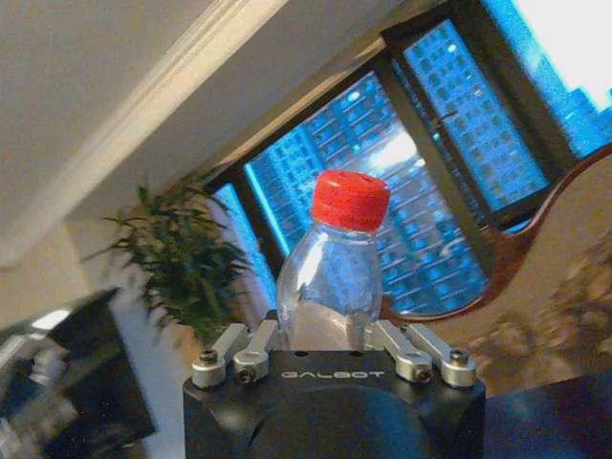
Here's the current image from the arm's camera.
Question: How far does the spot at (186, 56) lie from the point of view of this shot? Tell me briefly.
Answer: 1.81 meters, roughly.

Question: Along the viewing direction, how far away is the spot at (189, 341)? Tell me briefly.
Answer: About 2.73 meters from the camera.

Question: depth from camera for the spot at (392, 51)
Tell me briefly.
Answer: About 2.15 meters from the camera.

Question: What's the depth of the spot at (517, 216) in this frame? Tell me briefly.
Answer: Close to 2.03 meters.

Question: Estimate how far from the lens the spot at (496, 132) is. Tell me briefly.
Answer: Roughly 2.11 meters.

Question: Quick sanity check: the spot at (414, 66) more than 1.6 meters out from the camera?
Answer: Yes

